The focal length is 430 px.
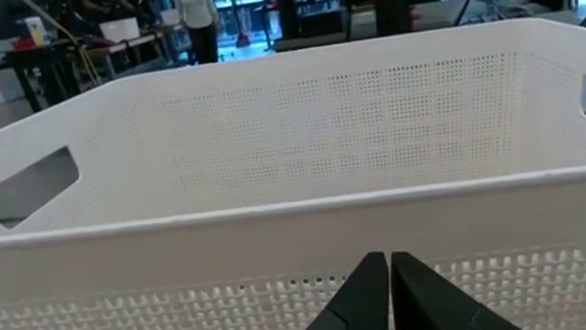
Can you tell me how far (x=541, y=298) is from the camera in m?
0.121

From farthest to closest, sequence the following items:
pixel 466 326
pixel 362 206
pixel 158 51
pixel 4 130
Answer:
pixel 158 51 → pixel 4 130 → pixel 362 206 → pixel 466 326

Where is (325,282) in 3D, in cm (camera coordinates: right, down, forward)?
(1.0, 3.5, 12.6)

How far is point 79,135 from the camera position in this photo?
35.2 centimetres

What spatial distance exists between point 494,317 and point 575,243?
0.214 ft

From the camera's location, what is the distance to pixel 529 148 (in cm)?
34.0

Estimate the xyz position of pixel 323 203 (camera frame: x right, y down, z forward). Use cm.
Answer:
(0.8, 1.0, 11.4)

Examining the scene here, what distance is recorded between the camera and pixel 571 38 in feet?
0.930

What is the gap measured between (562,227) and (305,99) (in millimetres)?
300

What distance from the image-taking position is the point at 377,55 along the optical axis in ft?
1.220

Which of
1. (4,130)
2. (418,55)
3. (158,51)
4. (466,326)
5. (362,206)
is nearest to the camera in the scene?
(466,326)

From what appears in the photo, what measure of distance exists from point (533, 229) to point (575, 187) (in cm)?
1.5

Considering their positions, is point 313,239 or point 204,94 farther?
point 204,94

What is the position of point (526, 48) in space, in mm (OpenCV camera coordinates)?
(193, -96, 341)

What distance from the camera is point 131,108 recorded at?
40.9 cm

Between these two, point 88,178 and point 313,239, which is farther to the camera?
point 88,178

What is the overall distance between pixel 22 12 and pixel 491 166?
3.935 metres

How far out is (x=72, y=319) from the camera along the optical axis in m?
0.146

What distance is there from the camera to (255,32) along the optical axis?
5153mm

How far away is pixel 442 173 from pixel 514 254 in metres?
0.287

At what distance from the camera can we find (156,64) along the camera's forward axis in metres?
4.680

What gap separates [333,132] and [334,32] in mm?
772

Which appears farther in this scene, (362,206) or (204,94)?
(204,94)
